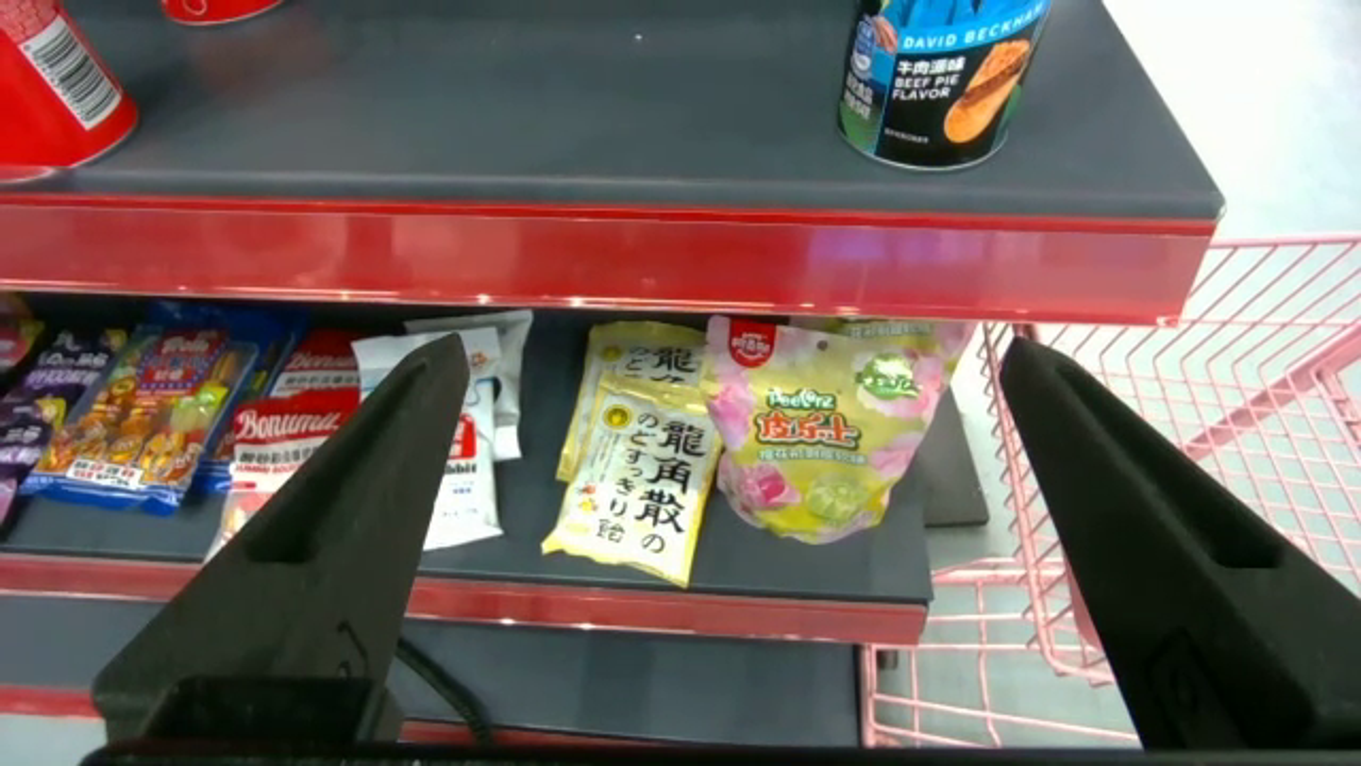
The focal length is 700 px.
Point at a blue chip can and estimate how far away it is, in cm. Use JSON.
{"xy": [938, 52], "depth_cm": 22.6}
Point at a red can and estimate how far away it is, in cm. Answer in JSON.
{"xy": [69, 109], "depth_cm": 26.9}
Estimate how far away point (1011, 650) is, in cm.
105.9
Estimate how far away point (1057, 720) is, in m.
1.014
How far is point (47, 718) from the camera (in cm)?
101.4
